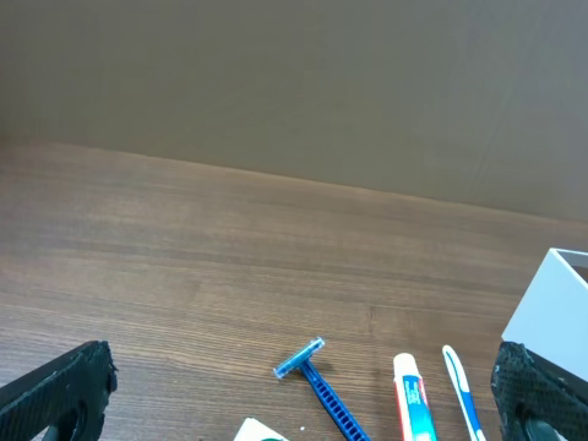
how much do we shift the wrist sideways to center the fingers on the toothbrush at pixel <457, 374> 12.0 cm right
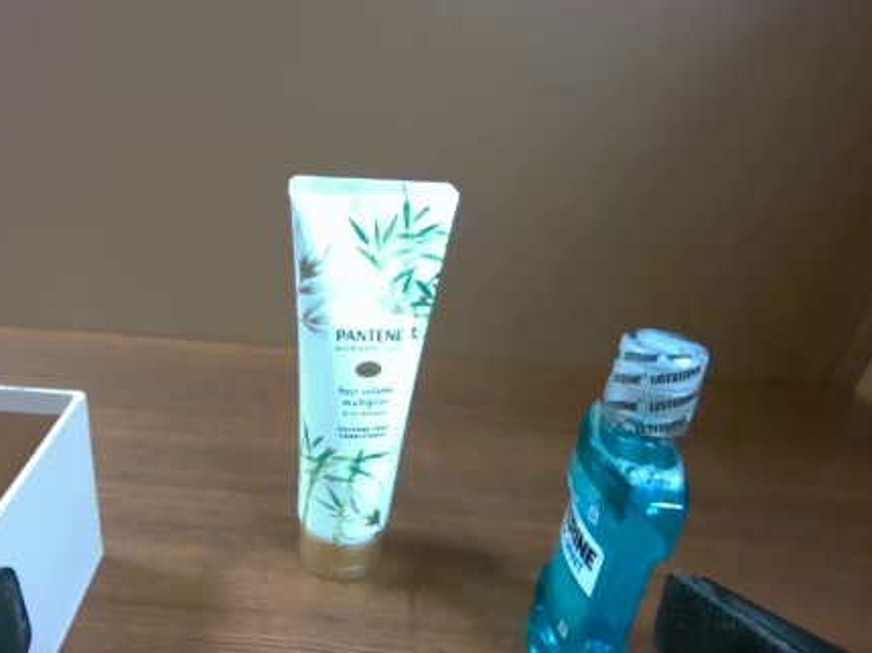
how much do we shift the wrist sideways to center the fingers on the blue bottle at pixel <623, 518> 9.9 cm right
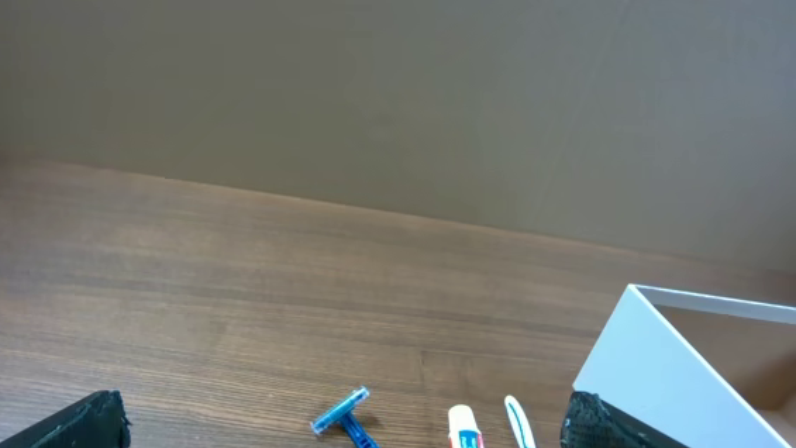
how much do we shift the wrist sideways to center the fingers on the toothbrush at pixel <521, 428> 12.0 cm right
